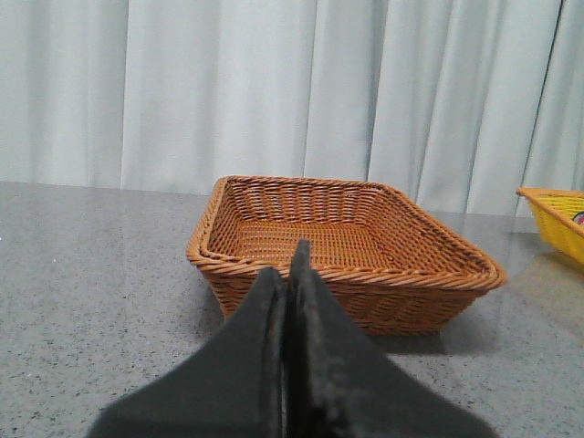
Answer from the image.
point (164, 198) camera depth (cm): 76
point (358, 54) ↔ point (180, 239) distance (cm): 43
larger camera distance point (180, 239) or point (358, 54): point (358, 54)
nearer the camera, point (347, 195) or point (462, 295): point (462, 295)
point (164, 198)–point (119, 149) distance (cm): 12
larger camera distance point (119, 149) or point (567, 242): point (119, 149)
